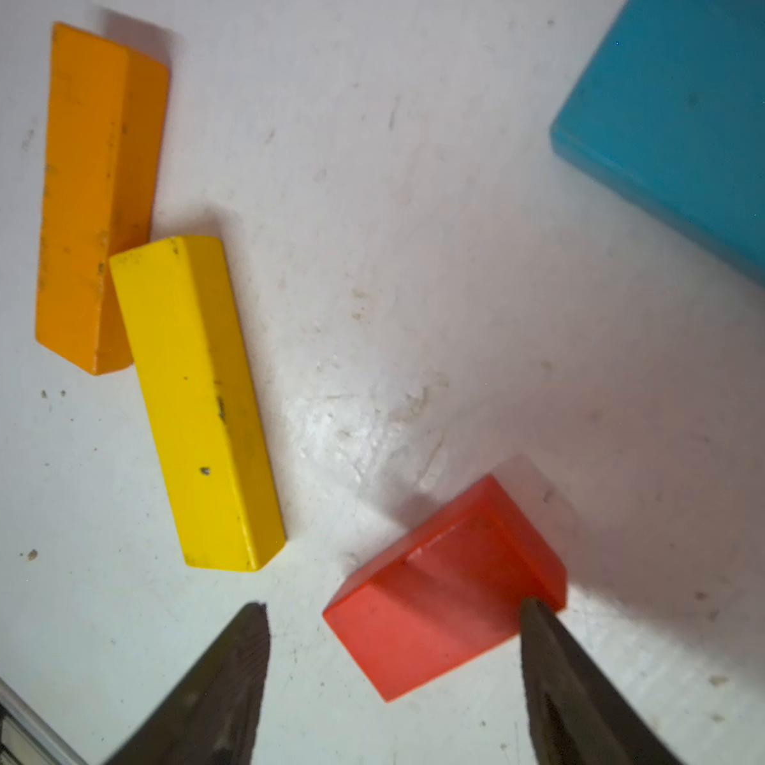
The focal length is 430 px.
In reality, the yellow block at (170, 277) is 31 millimeters wide.
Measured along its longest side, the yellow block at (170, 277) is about 89 millimeters.
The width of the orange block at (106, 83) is 32 millimeters.
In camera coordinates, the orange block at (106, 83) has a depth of 110 millimeters.
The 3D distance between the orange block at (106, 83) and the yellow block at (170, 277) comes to 48 millimeters.
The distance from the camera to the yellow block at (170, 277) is 114 millimeters.
